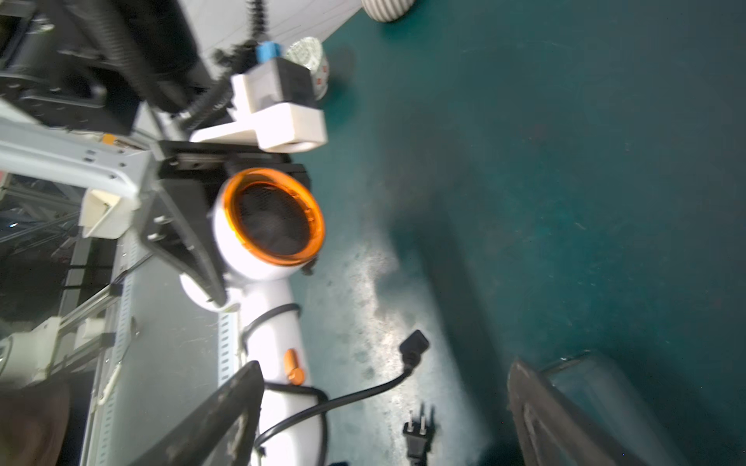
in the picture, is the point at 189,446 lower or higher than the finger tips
Lower.
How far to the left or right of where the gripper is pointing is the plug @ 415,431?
Right 1.3 in.
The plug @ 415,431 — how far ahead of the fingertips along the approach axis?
3.6 in.
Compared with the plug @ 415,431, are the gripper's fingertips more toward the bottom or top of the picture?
Top.
